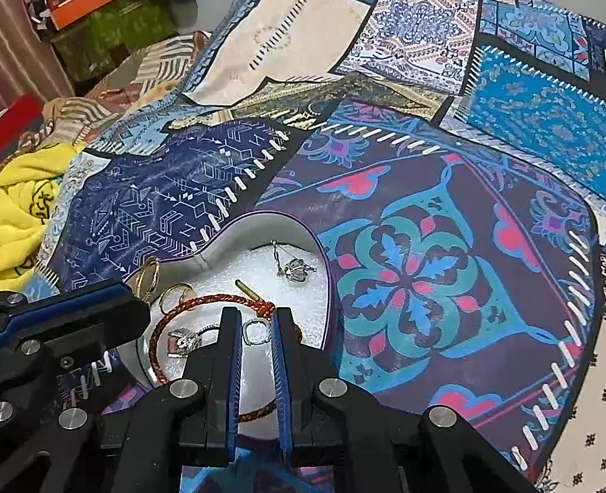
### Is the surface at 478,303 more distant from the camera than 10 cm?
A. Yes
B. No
A

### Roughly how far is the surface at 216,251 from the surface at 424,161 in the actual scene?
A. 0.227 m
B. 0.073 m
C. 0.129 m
C

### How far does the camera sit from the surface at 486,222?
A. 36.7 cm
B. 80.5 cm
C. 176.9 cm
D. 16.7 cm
D

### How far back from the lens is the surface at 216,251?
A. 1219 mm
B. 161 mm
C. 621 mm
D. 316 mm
B

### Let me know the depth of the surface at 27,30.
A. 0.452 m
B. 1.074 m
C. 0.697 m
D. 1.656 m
B

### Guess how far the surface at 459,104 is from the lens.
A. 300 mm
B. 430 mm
A

